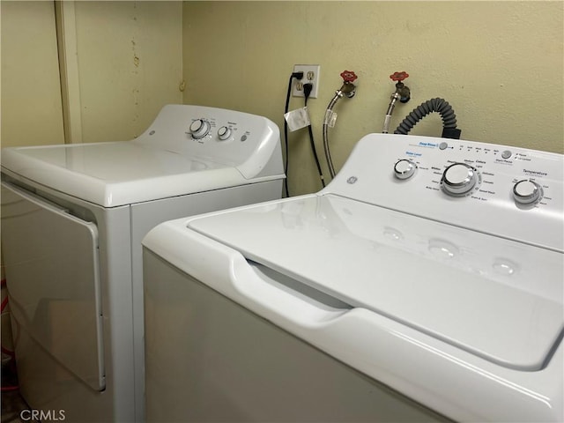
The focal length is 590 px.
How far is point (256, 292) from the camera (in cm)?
99.4
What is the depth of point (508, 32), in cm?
137.6
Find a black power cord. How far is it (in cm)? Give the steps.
Pixel: (285, 129)
Opposite edges: (285, 196), (293, 72)
Apparent span = √((293 - 285)² + (196 - 72)²) = 124 px
Actual span ≈ 37.7 cm
Depth = focal length × actual span / apparent span = 590 × 37.7 / 124 = 179.4 cm
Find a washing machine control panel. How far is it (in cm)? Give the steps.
Pixel: (461, 185)
Opposite edges: (345, 164), (563, 203)
Apparent span = √((563 - 345)² + (203 - 164)²) = 221 px
Actual span ≈ 48.0 cm
Depth = focal length × actual span / apparent span = 590 × 48.0 / 221 = 128.1 cm
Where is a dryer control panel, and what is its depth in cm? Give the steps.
Pixel: (215, 136)
Opposite edges: (150, 127), (278, 146)
Apparent span = √((278 - 150)² + (146 - 127)²) = 129 px
Actual span ≈ 38.8 cm
Depth = focal length × actual span / apparent span = 590 × 38.8 / 129 = 177.5 cm
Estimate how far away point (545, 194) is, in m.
1.198
